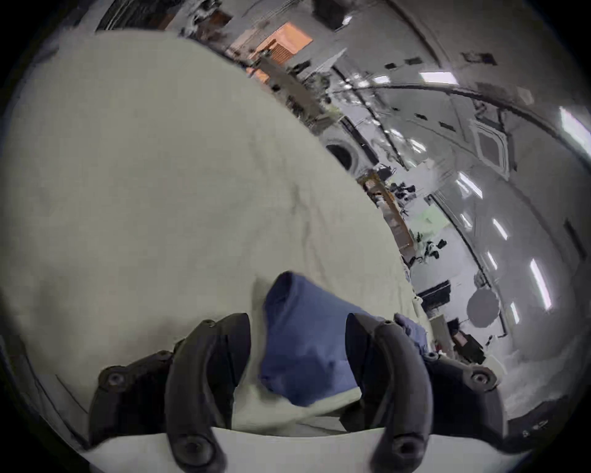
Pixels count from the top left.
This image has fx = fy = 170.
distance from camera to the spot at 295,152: 432 mm
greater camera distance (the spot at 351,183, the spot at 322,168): the spot at 351,183
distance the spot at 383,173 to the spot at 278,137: 2206 mm
